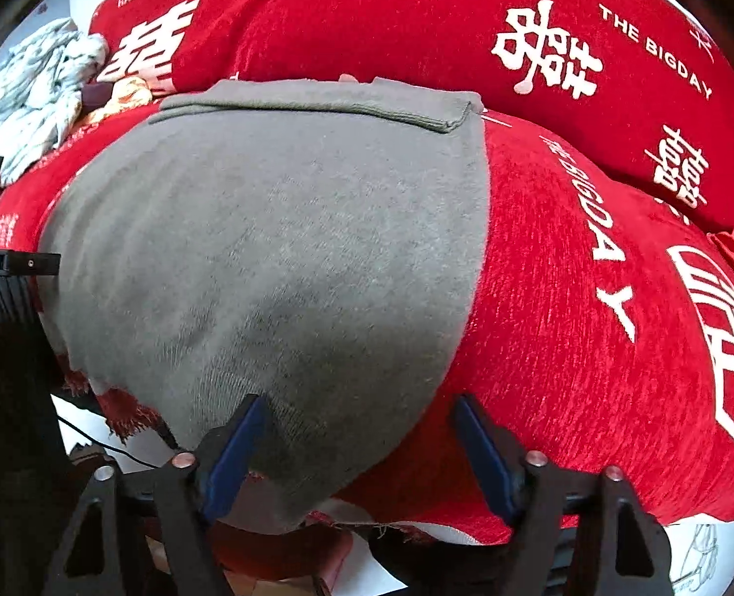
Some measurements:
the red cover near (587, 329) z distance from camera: 4.7 in.
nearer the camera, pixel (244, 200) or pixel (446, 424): Pixel (446, 424).
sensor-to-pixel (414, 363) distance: 4.3 in.
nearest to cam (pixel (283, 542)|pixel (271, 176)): Pixel (271, 176).
